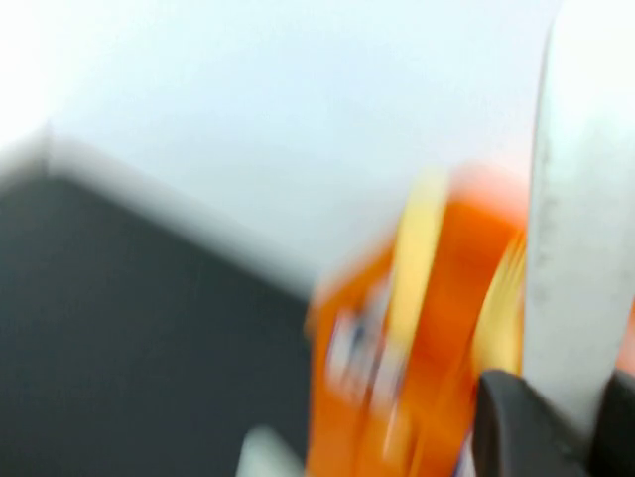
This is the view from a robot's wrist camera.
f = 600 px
(1) how about pixel [585, 461], is it farther than 3 in from the camera
Write 1 for yes and 0 for no.
Solution: 1
(2) Which one's further back, pixel [292, 201] or pixel [410, 41]?
Solution: Pixel [292, 201].
(3) Need depth of pixel [287, 258] from the camera. Use inches.
Solution: 22.6 in.
(4) please estimate depth for pixel [232, 238]
Use inches.
Solution: 23.4 in.
